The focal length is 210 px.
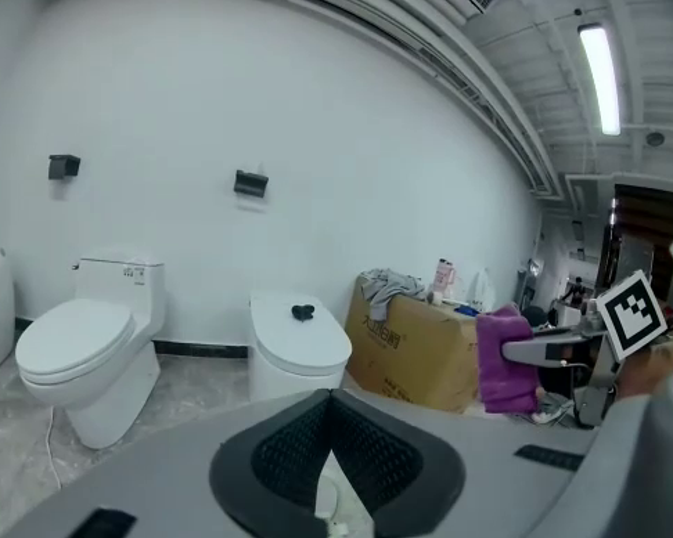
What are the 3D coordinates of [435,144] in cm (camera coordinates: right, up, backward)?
(83.6, 107.0, -157.0)

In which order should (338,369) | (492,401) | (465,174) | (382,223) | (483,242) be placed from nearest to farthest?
(492,401), (338,369), (382,223), (465,174), (483,242)

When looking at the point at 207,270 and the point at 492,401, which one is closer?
the point at 492,401

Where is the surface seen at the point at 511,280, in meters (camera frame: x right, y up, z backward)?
(2.679, -0.114, -2.670)

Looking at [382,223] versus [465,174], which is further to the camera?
[465,174]

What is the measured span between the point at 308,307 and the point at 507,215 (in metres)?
2.89

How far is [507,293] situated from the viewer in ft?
8.79

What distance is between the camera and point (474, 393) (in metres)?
1.00

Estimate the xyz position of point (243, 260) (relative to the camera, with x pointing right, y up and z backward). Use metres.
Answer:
(-0.537, 0.054, -1.140)

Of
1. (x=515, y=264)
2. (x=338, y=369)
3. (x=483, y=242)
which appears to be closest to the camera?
(x=338, y=369)

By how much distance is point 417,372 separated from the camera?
34.52 inches

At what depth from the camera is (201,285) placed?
3.472ft

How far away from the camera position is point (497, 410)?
19.9 centimetres

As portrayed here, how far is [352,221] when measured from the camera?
138.1 centimetres

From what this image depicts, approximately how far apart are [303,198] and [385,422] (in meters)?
1.27

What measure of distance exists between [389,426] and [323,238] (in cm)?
128.4

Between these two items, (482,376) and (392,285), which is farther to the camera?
(392,285)

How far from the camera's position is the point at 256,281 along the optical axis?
1.19 m

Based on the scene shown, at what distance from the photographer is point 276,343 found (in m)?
0.63

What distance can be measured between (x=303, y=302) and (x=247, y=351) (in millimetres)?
549

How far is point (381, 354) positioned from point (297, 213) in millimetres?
961

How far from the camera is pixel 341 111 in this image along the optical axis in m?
1.21

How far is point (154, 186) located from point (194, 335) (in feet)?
2.91
